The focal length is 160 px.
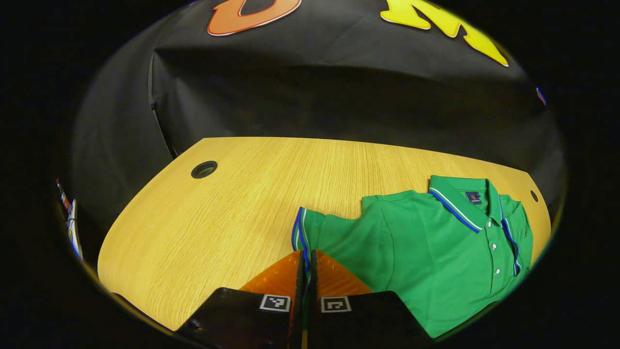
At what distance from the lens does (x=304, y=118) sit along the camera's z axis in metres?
0.32

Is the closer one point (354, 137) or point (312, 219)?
point (312, 219)

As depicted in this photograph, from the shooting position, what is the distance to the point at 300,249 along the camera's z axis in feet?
0.41

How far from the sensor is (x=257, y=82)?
274 mm

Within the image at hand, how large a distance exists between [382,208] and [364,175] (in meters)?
0.07

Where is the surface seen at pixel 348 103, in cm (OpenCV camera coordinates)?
(8.0, -17.1, 27.8)

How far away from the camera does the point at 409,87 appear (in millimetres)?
212

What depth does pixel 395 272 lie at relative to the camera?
0.315 feet

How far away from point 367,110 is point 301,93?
0.475 ft

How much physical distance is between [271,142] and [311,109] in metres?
0.12

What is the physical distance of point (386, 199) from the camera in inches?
6.53

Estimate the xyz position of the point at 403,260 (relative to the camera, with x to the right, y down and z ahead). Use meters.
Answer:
(0.087, 0.086, 0.104)

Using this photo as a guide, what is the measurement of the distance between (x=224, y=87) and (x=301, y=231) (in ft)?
1.32

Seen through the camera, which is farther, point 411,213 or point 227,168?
point 227,168

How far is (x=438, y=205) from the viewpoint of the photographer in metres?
0.14

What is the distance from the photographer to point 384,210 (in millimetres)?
150

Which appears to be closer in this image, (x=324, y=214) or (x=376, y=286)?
(x=376, y=286)
